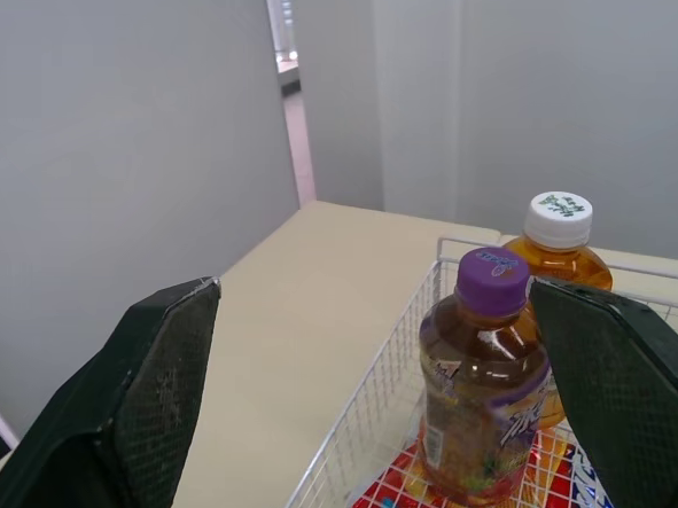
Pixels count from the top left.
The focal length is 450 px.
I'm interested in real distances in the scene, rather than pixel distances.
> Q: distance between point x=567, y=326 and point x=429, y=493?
285 millimeters
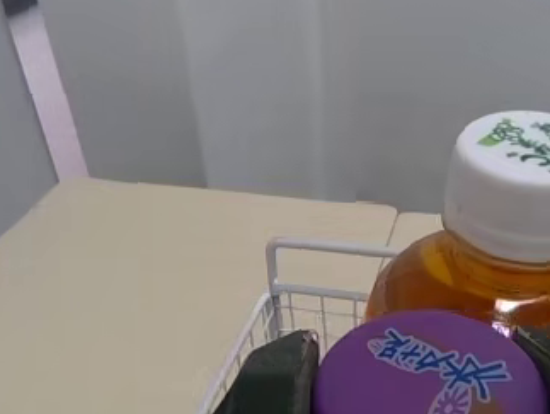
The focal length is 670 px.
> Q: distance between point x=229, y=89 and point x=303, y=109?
191 millimeters
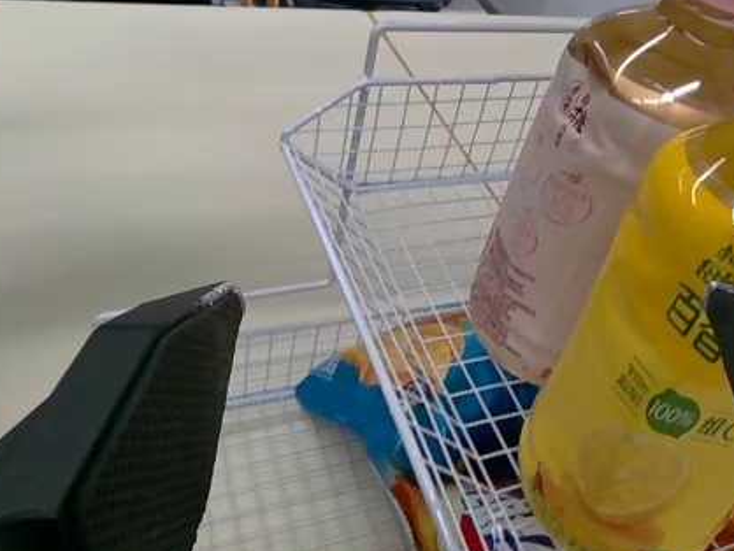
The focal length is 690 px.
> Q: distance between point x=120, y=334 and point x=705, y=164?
125 millimeters
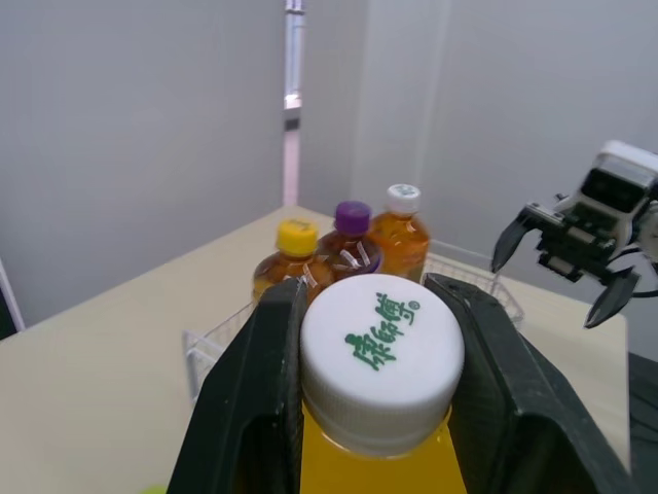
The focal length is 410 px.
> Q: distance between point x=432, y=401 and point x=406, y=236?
309 millimeters
